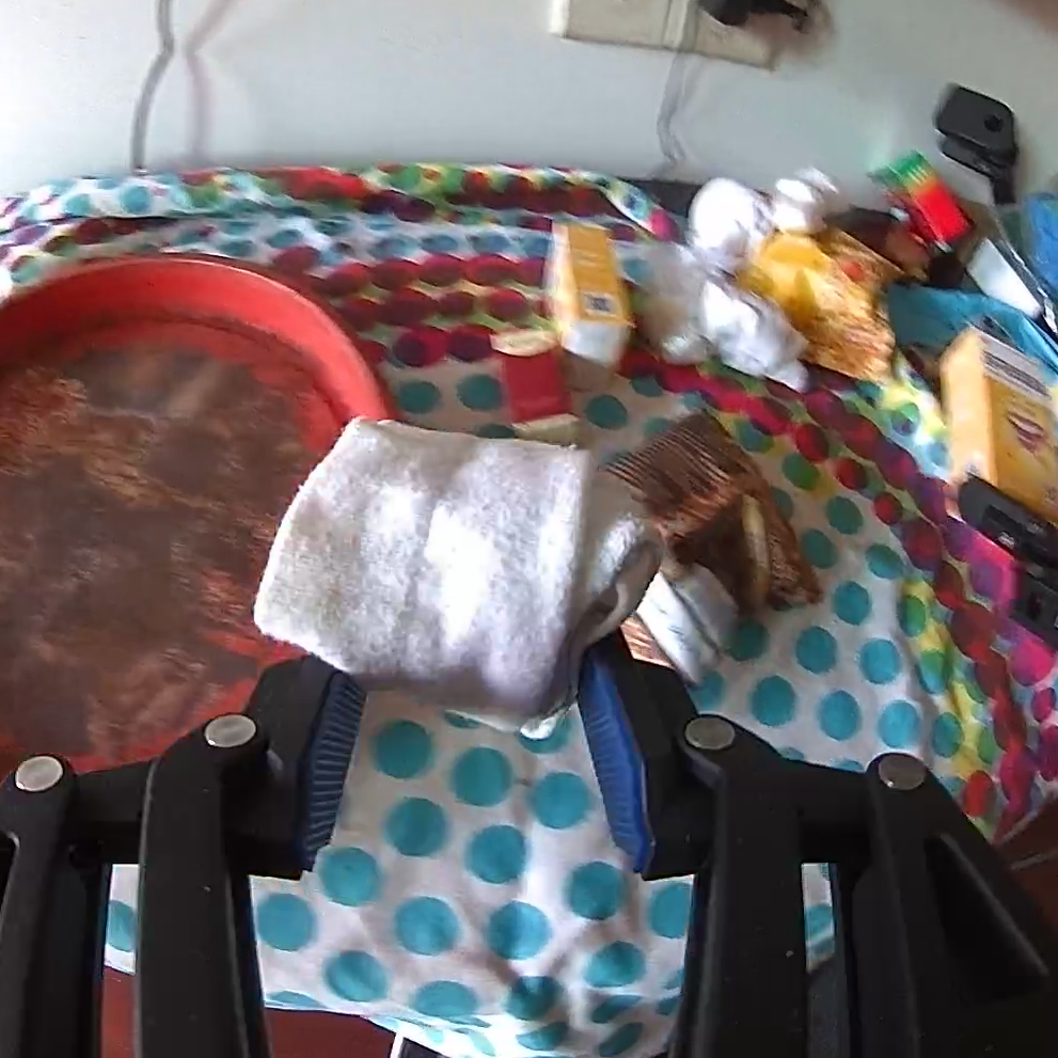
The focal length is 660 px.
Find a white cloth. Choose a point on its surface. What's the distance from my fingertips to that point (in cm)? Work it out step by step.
Where the fingertips would meet: at (467, 602), depth ≈ 13.1 cm
White cloth: at (453, 568), depth ≈ 9.8 cm
Ahead = object depth - fingertip depth = 9.8 - 13.1 = -3.3 cm
Right of the fingertips ≈ -0.2 cm
Down from the fingertips ≈ -1.4 cm
Straight-line distance = sqrt(ahead^2 + right^2 + down^2) = sqrt((-3.3)^2 + (-0.2)^2 + (-1.4)^2) = 3.6 cm
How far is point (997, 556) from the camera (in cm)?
28.4
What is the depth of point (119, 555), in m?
0.281
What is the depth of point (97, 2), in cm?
34.8
